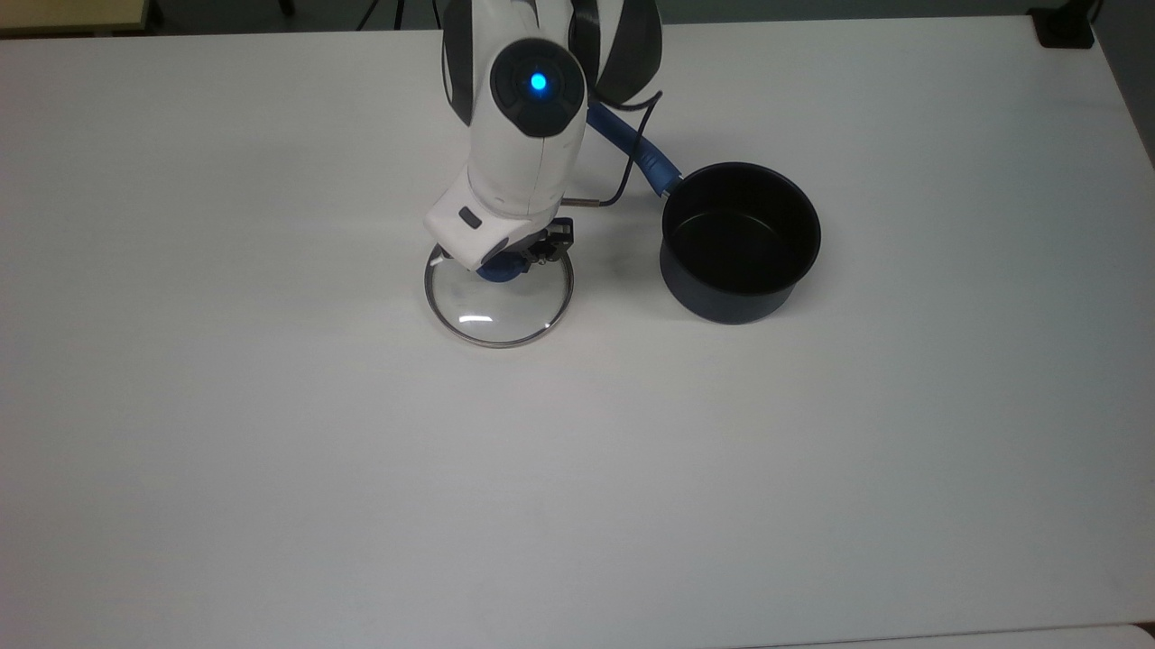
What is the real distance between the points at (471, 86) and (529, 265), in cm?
29.5
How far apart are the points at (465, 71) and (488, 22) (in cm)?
4.0
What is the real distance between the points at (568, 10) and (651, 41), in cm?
7.2
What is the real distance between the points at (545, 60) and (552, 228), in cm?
25.9
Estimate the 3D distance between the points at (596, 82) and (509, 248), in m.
0.183
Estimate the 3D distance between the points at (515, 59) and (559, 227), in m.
0.267
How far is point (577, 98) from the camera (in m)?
0.575
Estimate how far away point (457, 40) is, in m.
0.619
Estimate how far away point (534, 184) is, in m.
0.625
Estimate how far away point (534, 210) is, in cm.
67.5
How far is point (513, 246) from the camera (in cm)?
76.3
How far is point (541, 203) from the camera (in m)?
0.671
